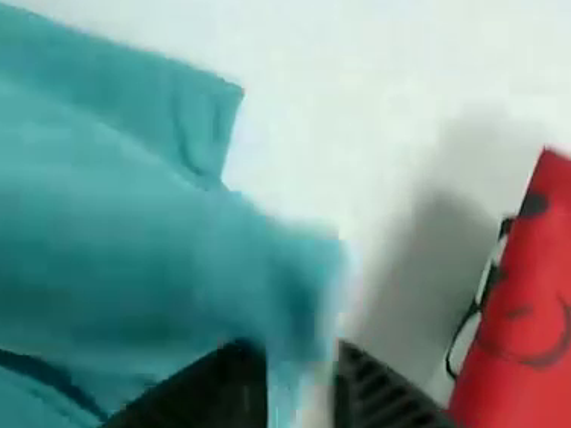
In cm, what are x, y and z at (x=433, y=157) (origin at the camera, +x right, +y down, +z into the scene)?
(5.0, -1.9, 23.1)

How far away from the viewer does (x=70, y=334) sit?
191 mm

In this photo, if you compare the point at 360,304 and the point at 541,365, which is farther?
the point at 360,304

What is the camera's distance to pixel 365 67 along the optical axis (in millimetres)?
234

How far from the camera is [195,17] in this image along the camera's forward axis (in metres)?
0.23

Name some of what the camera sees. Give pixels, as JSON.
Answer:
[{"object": "teal shirt", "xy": [31, 204]}]

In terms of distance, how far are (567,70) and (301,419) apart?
0.15 meters

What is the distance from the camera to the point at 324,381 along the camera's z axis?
0.698ft

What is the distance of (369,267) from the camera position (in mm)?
221

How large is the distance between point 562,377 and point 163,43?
0.16m

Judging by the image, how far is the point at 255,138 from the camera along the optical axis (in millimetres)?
225

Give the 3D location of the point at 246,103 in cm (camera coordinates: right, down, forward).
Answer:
(-1.3, -3.6, 22.7)

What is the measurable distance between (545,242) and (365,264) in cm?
6.0

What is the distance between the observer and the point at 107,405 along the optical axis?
0.641ft

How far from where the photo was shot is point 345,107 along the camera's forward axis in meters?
0.23

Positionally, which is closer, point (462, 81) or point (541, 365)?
point (541, 365)

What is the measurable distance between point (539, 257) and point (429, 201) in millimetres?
54

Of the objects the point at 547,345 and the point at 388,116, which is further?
the point at 388,116
